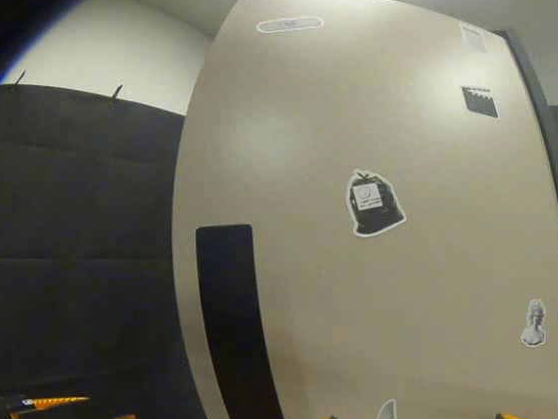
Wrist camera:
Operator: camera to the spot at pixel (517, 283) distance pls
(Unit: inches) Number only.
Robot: 9.3
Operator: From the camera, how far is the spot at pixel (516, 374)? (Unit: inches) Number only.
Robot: 8.3
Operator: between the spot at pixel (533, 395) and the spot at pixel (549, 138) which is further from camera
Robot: spot at pixel (549, 138)
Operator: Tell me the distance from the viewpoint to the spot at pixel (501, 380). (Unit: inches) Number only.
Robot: 8.4
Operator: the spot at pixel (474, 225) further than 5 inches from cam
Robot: Yes.
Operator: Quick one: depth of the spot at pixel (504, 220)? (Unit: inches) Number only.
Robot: 10.2
